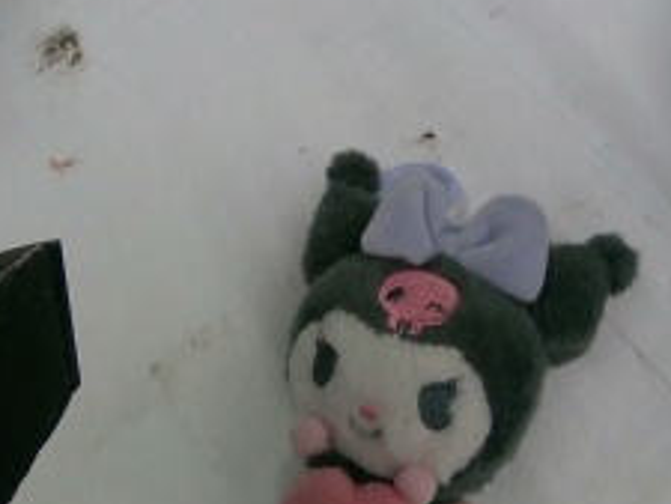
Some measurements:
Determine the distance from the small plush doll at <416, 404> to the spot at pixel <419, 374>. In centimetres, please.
around 0.7 cm
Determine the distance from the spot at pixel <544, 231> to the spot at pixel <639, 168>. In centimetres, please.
around 6.8 cm
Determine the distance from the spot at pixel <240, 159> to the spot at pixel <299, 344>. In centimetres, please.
around 9.5 cm
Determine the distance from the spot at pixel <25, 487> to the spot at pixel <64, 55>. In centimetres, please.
around 16.8 cm
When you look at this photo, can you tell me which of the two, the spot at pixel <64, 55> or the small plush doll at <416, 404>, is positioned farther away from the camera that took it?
the spot at pixel <64, 55>
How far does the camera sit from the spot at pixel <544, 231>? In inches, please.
around 6.4 in
